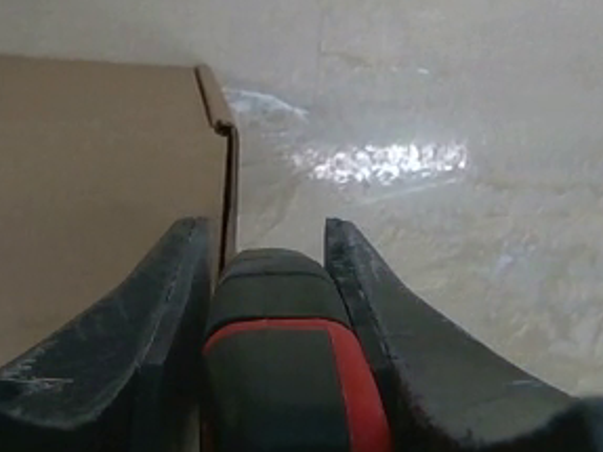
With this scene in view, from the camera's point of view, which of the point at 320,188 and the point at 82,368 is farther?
the point at 320,188

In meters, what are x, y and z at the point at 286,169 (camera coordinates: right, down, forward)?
(-0.005, -0.020, 0.289)

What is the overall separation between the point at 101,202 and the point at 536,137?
0.18 m

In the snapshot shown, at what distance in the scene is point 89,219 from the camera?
178mm

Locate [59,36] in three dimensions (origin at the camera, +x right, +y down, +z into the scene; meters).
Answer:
(-0.079, -0.061, 0.263)

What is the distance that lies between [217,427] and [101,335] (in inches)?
0.68

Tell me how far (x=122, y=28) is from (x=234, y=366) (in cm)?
20.1

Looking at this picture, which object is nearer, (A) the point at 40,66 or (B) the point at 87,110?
(B) the point at 87,110

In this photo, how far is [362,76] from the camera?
0.28 metres

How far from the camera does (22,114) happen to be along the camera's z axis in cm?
17.6

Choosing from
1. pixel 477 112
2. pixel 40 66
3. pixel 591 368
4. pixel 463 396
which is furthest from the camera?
pixel 591 368

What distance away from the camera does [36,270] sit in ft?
0.59

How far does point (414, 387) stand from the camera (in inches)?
3.09

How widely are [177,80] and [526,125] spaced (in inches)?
5.08

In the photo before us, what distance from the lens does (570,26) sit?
291 millimetres

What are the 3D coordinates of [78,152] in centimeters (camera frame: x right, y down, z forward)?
(-4.7, -1.6, 17.3)

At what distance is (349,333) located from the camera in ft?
0.31

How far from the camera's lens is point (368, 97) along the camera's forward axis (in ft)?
0.94

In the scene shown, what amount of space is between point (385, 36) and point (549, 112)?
0.07 meters

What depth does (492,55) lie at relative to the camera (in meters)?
0.29

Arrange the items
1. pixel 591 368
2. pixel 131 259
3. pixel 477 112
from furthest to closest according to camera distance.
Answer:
pixel 591 368
pixel 477 112
pixel 131 259

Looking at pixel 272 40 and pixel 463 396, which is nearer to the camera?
pixel 463 396
